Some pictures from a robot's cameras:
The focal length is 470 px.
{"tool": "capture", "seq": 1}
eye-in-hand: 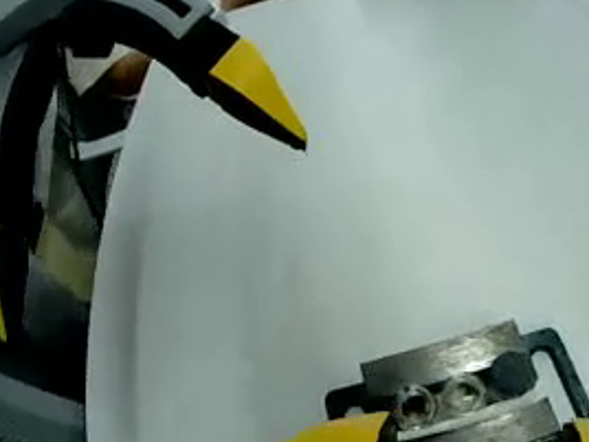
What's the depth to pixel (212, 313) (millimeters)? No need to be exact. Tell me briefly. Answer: 312 millimeters from the camera.
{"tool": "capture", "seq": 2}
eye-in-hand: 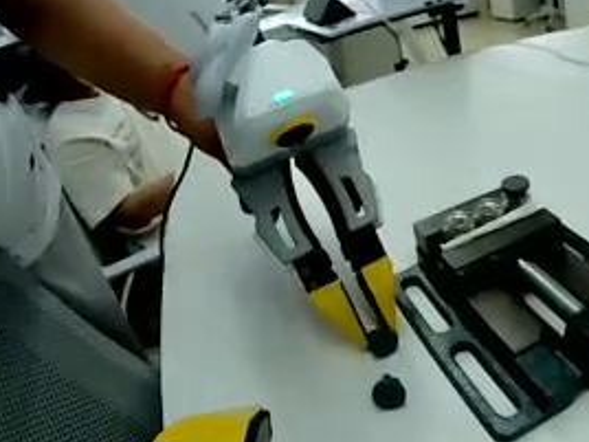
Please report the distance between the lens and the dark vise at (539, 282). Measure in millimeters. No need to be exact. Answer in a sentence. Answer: That's 229 millimeters.
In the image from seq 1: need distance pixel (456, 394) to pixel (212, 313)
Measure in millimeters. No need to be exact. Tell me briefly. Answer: Approximately 177 millimeters.
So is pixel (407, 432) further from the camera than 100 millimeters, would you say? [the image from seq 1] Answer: Yep.
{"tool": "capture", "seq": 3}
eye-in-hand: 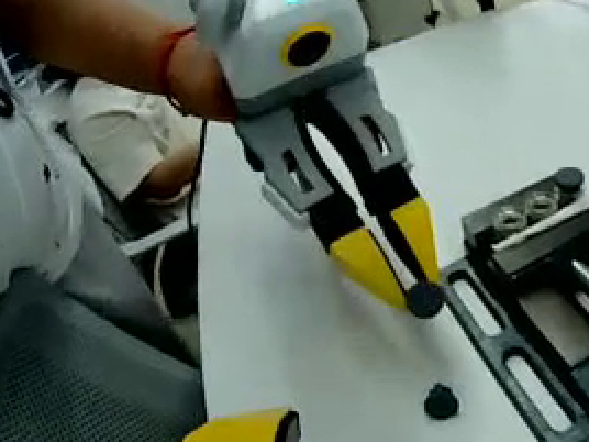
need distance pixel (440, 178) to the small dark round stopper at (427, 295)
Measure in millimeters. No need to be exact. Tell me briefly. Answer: Approximately 201 millimeters.
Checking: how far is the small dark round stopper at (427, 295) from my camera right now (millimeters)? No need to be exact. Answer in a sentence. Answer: The camera is 215 millimeters from the small dark round stopper at (427, 295).
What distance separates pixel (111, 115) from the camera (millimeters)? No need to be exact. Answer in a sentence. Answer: The camera is 955 millimeters from pixel (111, 115).
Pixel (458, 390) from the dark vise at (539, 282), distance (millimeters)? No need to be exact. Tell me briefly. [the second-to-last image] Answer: Roughly 76 millimeters.
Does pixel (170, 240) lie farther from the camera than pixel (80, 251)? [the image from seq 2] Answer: Yep.
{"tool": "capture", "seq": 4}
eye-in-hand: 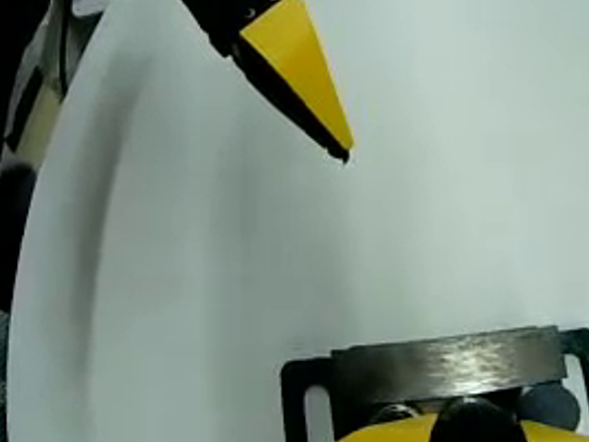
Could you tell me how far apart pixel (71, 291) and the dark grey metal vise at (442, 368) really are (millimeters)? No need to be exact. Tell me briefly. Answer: 204 millimeters or so.
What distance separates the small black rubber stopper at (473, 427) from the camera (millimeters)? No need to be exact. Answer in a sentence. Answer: That's 113 millimeters.
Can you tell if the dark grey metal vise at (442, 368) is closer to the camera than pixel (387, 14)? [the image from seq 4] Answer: Yep.
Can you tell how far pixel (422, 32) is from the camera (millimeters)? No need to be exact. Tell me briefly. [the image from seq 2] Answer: Approximately 2218 millimeters.
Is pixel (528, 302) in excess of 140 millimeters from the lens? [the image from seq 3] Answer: Yep.
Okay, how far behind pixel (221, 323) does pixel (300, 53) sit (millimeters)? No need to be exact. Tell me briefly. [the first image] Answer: Close to 163 millimeters.
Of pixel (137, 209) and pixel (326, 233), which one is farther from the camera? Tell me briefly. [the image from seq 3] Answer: Looks like pixel (137, 209).
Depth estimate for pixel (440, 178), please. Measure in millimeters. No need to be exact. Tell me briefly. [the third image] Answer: 391 millimeters.
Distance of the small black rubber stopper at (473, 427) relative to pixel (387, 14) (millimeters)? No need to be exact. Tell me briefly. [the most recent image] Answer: 250 millimeters
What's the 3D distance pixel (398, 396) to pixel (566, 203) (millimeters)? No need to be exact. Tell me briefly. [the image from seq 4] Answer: About 132 millimeters.
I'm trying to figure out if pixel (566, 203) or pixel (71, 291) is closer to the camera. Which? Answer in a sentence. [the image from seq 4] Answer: Pretty sure it's pixel (566, 203).
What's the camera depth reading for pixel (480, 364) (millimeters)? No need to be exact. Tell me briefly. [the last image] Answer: Depth: 139 millimeters.
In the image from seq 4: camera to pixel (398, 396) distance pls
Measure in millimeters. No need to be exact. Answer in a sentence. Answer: Its depth is about 140 millimeters.
